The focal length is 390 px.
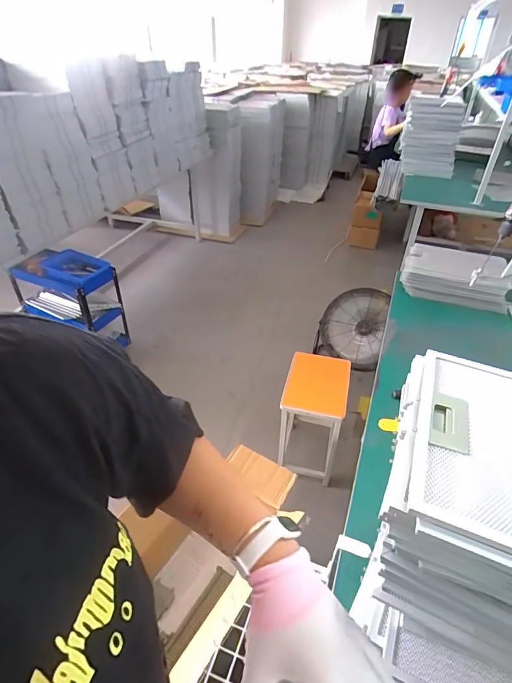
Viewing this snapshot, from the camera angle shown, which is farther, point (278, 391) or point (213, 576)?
point (278, 391)

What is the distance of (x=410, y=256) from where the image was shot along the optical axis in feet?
5.006

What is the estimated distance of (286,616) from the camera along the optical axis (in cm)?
34.2

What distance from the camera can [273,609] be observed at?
1.135ft

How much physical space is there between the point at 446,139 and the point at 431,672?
8.589ft

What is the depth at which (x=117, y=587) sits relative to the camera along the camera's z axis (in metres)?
0.245

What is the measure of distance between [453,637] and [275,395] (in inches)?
61.07

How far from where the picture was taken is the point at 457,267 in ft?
4.372

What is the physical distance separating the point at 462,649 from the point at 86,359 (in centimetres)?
57.5

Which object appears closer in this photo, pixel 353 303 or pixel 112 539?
pixel 112 539

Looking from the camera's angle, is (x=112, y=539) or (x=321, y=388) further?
(x=321, y=388)

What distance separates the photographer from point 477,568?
1.333ft

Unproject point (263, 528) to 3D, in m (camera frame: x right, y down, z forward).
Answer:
(0.007, 0.184, 0.383)

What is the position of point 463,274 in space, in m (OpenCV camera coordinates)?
(0.700, -0.225, 1.314)

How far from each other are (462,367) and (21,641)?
1.731 ft

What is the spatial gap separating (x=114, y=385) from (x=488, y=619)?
476 millimetres

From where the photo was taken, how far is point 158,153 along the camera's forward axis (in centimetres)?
254.5

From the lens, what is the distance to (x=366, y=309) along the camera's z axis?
2180 mm

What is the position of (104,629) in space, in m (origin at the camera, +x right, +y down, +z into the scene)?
(-0.089, 0.169, 0.228)

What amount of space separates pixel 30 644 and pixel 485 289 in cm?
144.7

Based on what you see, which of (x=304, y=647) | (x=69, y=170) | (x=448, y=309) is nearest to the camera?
(x=304, y=647)

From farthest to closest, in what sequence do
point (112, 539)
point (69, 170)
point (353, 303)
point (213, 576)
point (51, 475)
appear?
point (353, 303) → point (69, 170) → point (213, 576) → point (112, 539) → point (51, 475)

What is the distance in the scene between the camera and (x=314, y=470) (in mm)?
1623
